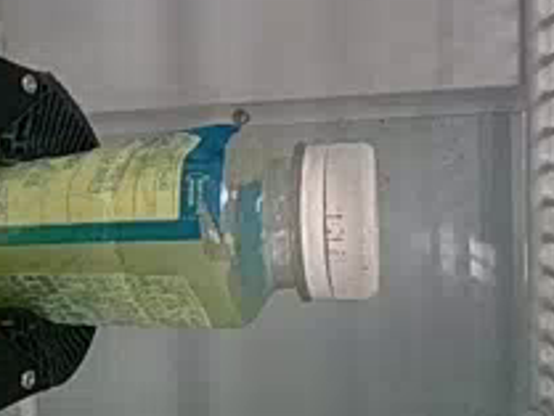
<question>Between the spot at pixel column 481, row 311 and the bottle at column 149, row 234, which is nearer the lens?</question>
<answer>the bottle at column 149, row 234</answer>
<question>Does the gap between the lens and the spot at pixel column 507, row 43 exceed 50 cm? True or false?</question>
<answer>false</answer>
